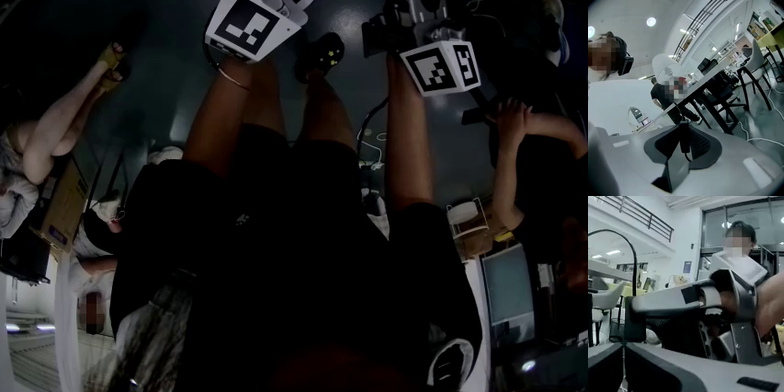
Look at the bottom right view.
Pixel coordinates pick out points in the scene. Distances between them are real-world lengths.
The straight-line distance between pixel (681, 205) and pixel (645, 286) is 4.7 meters.
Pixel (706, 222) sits 4.9 meters from the camera.
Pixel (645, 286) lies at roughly 1.7 meters from the camera.
